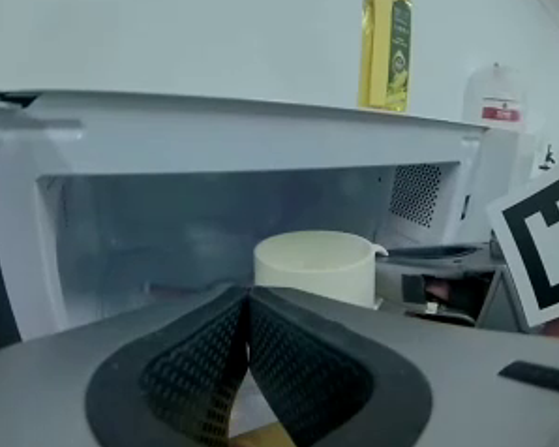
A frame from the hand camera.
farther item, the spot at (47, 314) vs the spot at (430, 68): The spot at (430, 68).
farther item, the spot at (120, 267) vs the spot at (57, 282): The spot at (120, 267).
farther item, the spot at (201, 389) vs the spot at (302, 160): The spot at (302, 160).
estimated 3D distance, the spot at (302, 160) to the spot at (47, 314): 13 cm.
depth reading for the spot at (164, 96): 9 cm.
